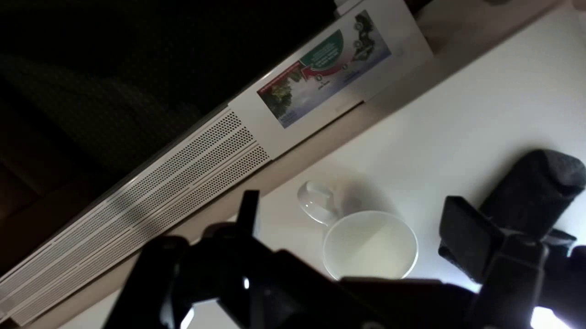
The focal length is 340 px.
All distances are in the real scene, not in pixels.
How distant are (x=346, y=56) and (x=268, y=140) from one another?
0.610 feet

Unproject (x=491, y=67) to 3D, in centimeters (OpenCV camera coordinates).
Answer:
(20.8, -10.3, 35.1)

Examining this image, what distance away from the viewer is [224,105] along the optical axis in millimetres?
578

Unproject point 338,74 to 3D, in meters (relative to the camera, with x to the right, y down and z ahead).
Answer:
(0.072, -0.145, 0.530)

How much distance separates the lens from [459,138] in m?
0.383

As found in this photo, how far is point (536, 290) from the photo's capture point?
84mm

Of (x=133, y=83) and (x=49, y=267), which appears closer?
(x=49, y=267)

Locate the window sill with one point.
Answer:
(439, 137)

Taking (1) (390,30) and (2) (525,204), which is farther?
(1) (390,30)

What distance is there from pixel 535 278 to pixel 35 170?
137.6 centimetres

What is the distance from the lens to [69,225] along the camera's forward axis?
67.1 centimetres

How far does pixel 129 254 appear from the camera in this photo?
688 millimetres

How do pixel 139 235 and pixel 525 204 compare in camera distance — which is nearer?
pixel 525 204

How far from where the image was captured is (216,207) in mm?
602

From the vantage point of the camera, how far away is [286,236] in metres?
0.442

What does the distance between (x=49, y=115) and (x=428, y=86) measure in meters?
1.385

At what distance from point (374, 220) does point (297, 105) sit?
28.7 centimetres

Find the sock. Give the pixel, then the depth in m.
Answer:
(533,192), 0.372 m

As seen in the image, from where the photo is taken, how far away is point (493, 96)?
363 millimetres
